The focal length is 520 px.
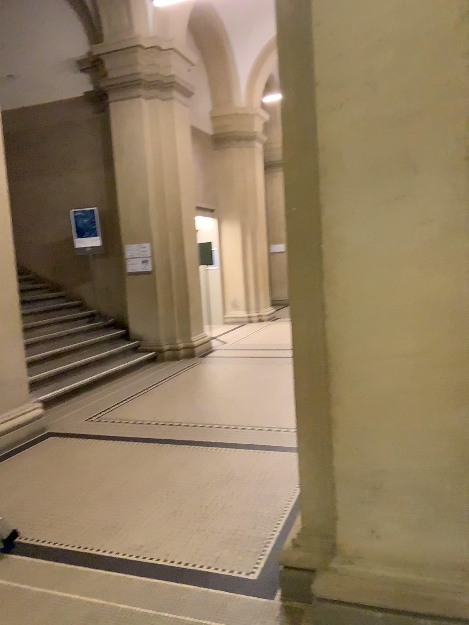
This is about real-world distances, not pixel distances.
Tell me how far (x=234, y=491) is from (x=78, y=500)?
101 centimetres

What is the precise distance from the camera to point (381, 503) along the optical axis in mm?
2020

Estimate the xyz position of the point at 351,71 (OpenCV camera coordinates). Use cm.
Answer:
(42, -86, 186)

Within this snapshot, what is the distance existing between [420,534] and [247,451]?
7.08 feet

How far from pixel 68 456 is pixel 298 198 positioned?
3.01m

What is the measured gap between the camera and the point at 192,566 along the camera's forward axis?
256 cm

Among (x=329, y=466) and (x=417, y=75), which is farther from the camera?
(x=329, y=466)

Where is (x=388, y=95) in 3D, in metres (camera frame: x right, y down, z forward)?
(0.54, -0.76, 1.83)

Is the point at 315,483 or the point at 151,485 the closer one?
the point at 315,483

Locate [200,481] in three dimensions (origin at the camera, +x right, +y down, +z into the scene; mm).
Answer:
(-240, 1163, 3547)

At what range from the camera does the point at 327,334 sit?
6.77ft

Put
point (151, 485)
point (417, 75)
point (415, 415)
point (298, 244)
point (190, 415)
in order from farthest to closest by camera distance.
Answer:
point (190, 415)
point (151, 485)
point (298, 244)
point (415, 415)
point (417, 75)

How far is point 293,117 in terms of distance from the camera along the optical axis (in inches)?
85.8

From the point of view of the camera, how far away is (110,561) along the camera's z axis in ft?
8.59

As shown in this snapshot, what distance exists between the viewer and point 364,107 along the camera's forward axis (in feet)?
6.12

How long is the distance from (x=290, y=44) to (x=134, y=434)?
344 cm

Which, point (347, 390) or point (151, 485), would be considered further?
point (151, 485)

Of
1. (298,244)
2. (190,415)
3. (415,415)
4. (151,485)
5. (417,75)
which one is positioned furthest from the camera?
(190,415)

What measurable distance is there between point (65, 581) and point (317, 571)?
1.22 metres

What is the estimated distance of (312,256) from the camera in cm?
216

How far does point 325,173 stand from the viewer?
1953 millimetres

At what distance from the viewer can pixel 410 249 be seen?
6.13 feet

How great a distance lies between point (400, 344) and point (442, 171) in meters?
0.63
